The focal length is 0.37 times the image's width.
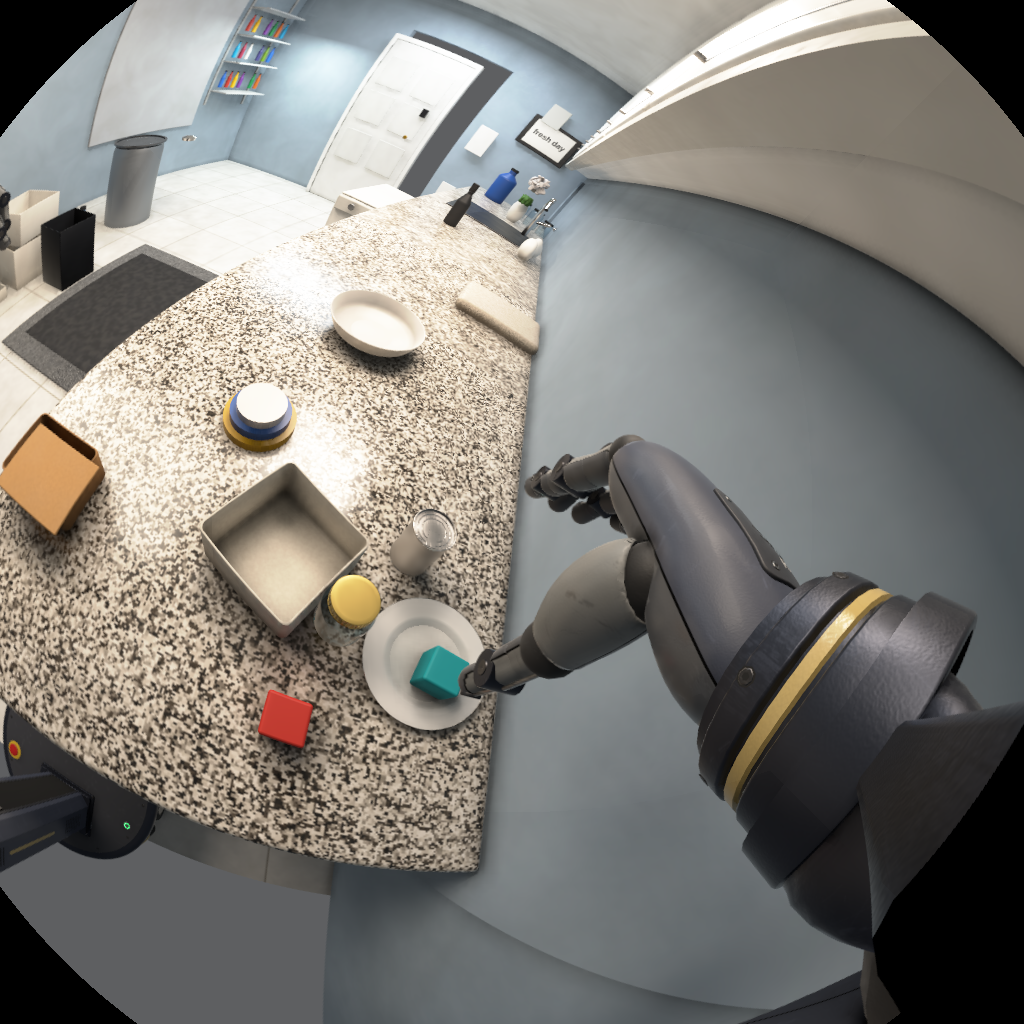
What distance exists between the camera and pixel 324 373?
60.4 centimetres

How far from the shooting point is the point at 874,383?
0.717 feet

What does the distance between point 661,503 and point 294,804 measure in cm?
45.9

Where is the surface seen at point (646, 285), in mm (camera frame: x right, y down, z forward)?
(287, -483, 683)

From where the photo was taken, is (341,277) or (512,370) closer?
(341,277)

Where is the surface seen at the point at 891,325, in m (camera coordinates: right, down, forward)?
(0.365, -0.180, 0.204)

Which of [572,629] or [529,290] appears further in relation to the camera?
[529,290]

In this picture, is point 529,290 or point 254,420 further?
point 529,290

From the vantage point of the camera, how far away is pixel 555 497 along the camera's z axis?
0.670 ft

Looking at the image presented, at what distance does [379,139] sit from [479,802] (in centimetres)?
472.9

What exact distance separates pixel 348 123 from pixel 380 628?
466.4 cm

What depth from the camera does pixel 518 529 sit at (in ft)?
2.29

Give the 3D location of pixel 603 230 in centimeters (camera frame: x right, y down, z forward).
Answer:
(36.1, -110.9, 119.4)

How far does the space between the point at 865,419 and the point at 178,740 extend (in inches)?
28.58

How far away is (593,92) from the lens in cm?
197.4

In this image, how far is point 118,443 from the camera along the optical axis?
316mm

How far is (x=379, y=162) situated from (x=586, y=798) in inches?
183.59

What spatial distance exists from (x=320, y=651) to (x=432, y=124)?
4367mm

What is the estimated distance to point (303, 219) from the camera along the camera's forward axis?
240.3cm

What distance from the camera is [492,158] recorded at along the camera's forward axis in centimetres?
265.3

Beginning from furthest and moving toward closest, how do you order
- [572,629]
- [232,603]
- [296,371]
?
[296,371] → [232,603] → [572,629]

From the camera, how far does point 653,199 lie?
2.935 feet

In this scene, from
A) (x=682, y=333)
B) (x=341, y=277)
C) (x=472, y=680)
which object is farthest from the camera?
(x=341, y=277)
